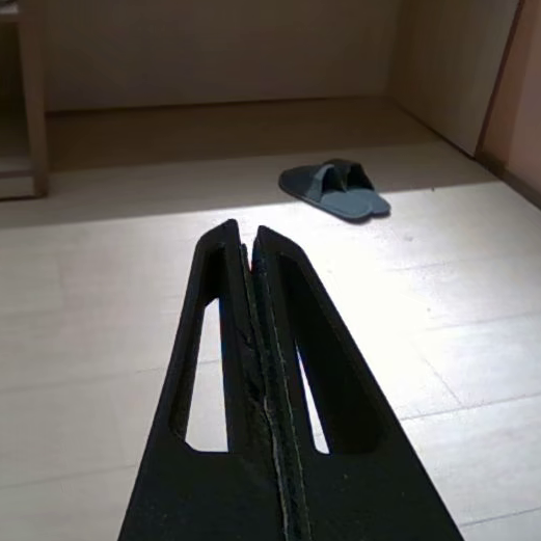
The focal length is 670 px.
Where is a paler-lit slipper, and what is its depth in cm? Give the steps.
Position in the image: (315, 183)
Edges: (289, 169), (369, 207)
Span in the image = √((369 - 289)² + (207 - 169)²) = 89 px
True span ≈ 22.9 cm
Depth = focal length × true span / span in the image = 670 × 22.9 / 89 = 172.4 cm
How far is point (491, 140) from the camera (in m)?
1.818
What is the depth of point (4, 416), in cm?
102.3
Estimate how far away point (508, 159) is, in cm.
176.1
